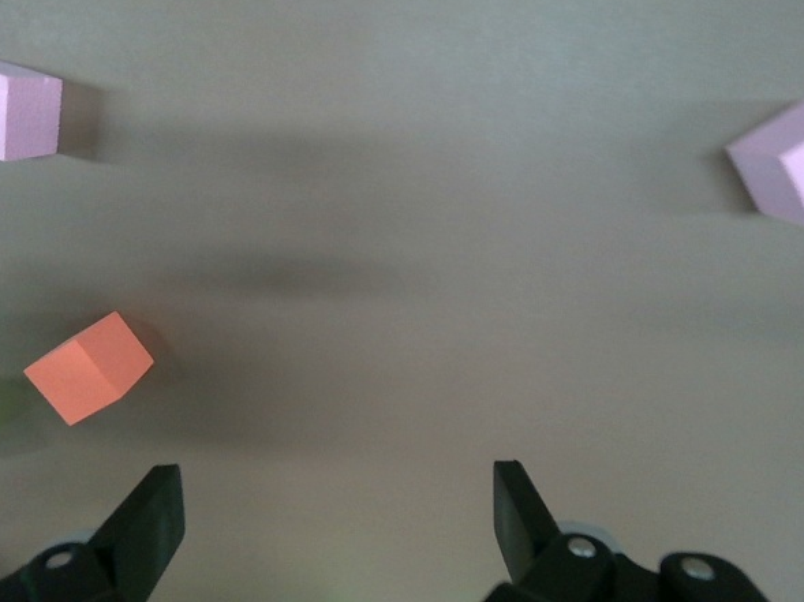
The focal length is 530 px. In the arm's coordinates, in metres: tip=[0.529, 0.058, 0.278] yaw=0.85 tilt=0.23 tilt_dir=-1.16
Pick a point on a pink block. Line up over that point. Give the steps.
Pink block: at (770, 157)
Going straight down, the gripper lands at: (390, 241)
Error right in the picture ≈ 0.253 m
Error up in the picture ≈ 0.073 m
Picture right, in the arm's axes = (cos(yaw), sin(yaw)) = (cos(0.85), sin(0.85)) = (0.660, 0.751)
Picture up, in the arm's axes = (-sin(yaw), cos(yaw)) = (-0.751, 0.660)
Move = error right × picture right + error up × picture up = 0.253 × (0.660, 0.751) + 0.073 × (-0.751, 0.660) = (0.112, 0.238) m
New position = tip + move = (0.529, 0.058) + (0.112, 0.238) = (0.641, 0.296) m
Distance to move = √(0.112² + 0.238²) = 0.263 m
Lined up before moving (within 0.02 m)? 0.263 ≥ 0.02, so no
